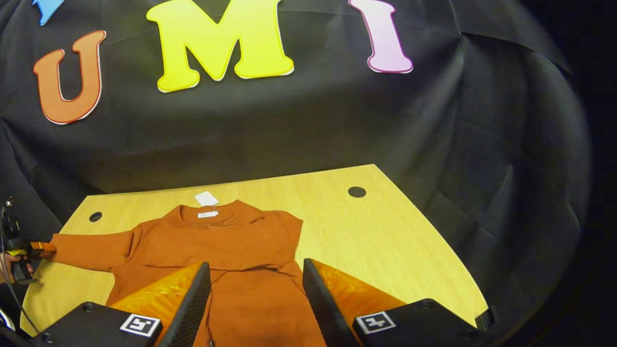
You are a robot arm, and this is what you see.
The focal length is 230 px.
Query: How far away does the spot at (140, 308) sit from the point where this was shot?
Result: Approximately 2.6 in
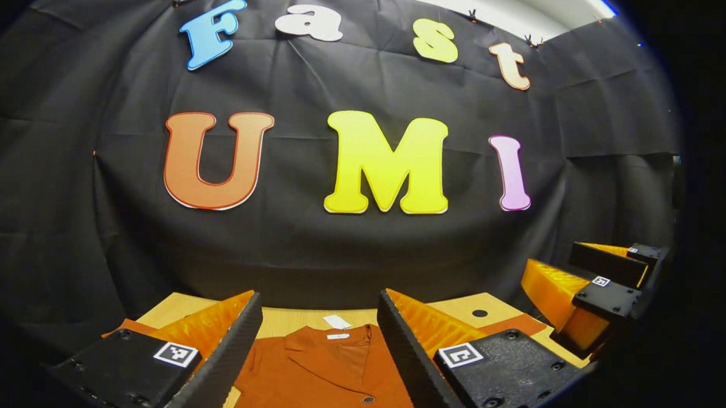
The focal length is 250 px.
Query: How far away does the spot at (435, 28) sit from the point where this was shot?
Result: Approximately 27.2 in
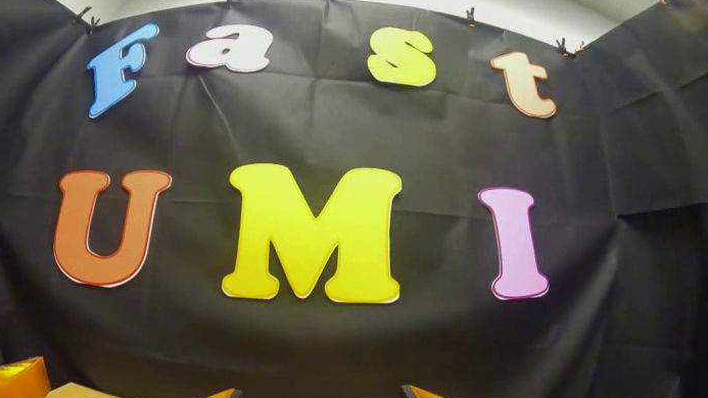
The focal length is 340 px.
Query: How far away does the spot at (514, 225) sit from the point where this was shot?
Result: Approximately 28.6 in
